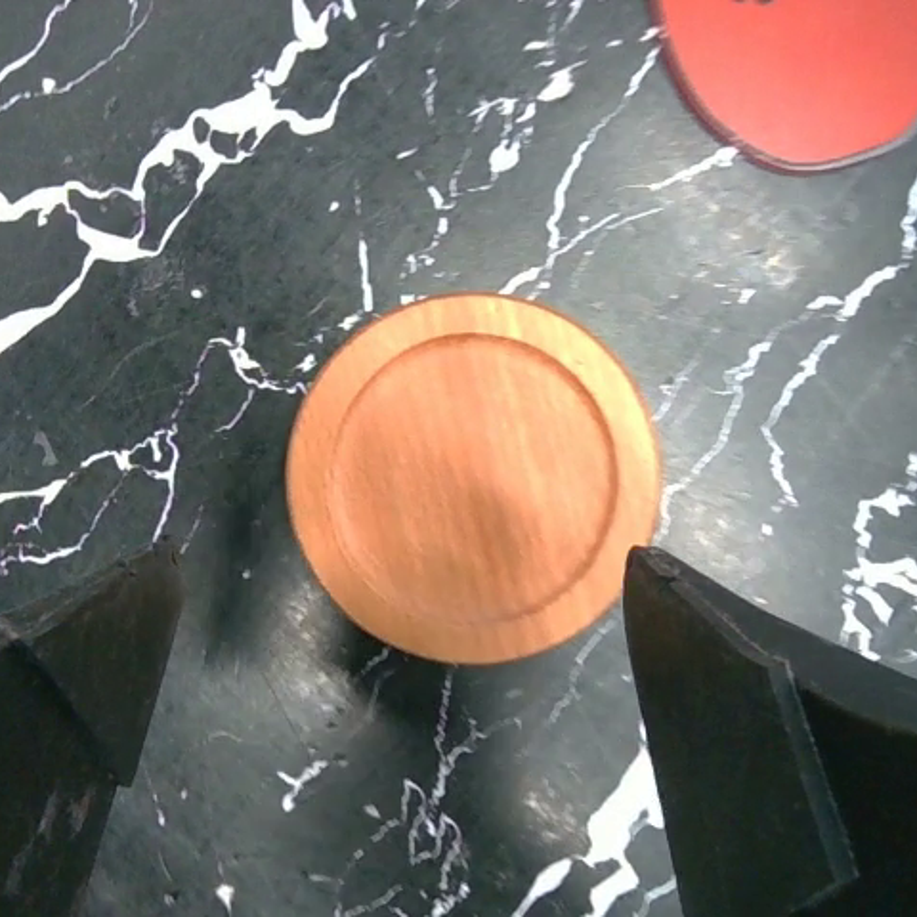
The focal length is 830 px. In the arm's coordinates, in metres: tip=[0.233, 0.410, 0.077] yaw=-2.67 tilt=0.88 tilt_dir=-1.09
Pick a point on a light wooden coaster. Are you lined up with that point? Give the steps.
Light wooden coaster: at (474, 469)
Where the gripper would land, going straight down: (406, 540)
Offset right in the image ≈ 0.017 m
Offset up in the image ≈ 0.017 m
Image right, in the arm's axes = (cos(yaw), sin(yaw)) = (cos(-2.67), sin(-2.67)) = (-0.891, -0.454)
Image up, in the arm's axes = (-sin(yaw), cos(yaw)) = (0.454, -0.891)
Move = offset right × image right + offset up × image up = 0.017 × (-0.891, -0.454) + 0.017 × (0.454, -0.891) = (-0.007, -0.023) m
New position = tip + move = (0.233, 0.410) + (-0.007, -0.023) = (0.226, 0.387) m
Length of the move = √((-0.007)² + (-0.023)²) = 0.024 m
Lined up (within 0.02 m)? 0.024 ≥ 0.02, so no
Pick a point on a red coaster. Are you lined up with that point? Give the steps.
Red coaster: at (810, 77)
Where the gripper would land, going straight down: (406, 540)
Offset right in the image ≈ 0.101 m
Offset up in the image ≈ 0.114 m
Image right, in the arm's axes = (cos(yaw), sin(yaw)) = (cos(-2.67), sin(-2.67)) = (-0.891, -0.454)
Image up, in the arm's axes = (-sin(yaw), cos(yaw)) = (0.454, -0.891)
Move = offset right × image right + offset up × image up = 0.101 × (-0.891, -0.454) + 0.114 × (0.454, -0.891) = (-0.038, -0.147) m
New position = tip + move = (0.233, 0.410) + (-0.038, -0.147) = (0.195, 0.263) m
Length of the move = √((-0.038)² + (-0.147)²) = 0.152 m
Lined up (within 0.02 m)? 0.152 ≥ 0.02, so no
